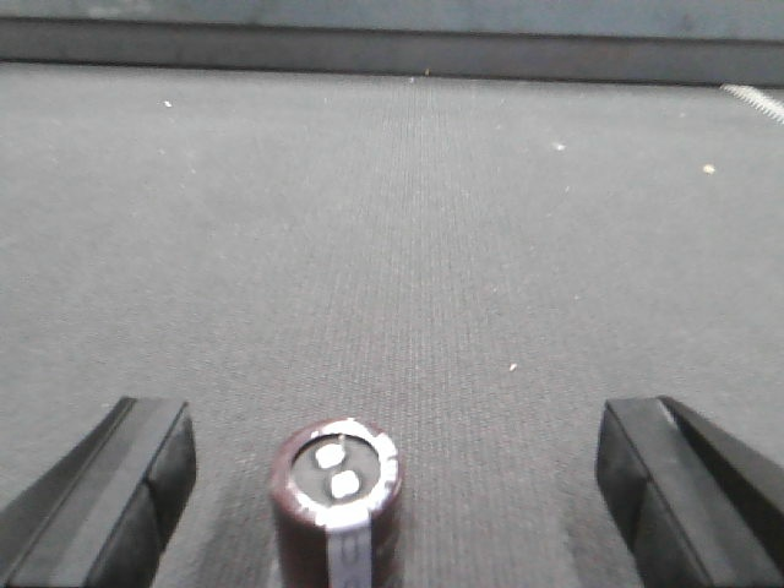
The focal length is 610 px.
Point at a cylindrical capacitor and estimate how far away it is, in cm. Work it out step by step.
Location: (336, 478)
Edge pixels: (272, 502), (399, 502)
Size in pixels = 399 - 272 = 127 px
Actual size ≈ 2.5 cm
Depth = focal length * actual size / size in pixels = 610 * 2.5 / 127 = 12.0 cm
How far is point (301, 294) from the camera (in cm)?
24.8
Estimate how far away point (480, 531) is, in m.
0.160
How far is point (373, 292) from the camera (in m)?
0.252
